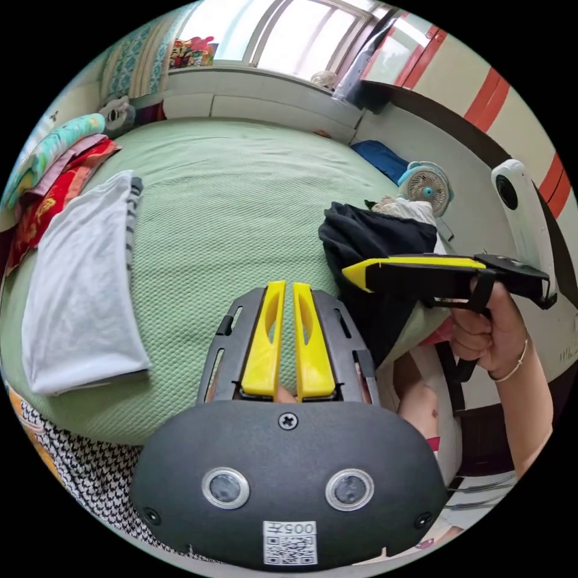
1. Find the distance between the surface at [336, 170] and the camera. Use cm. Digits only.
55.9
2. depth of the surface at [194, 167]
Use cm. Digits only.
31.9
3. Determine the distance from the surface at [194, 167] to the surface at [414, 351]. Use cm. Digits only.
137.9
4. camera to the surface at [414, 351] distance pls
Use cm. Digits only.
88.2
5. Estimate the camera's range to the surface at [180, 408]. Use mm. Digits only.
151
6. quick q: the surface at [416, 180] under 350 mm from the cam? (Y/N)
N
